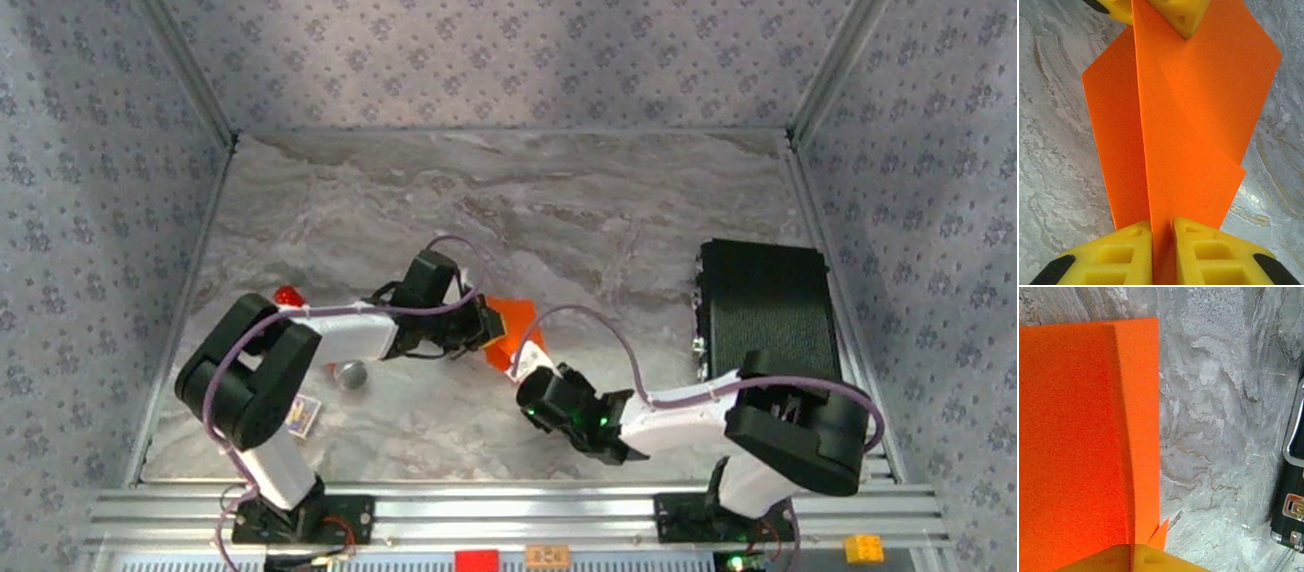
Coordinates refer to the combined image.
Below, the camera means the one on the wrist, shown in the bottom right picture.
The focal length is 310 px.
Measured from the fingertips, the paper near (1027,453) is 4.6 cm away.
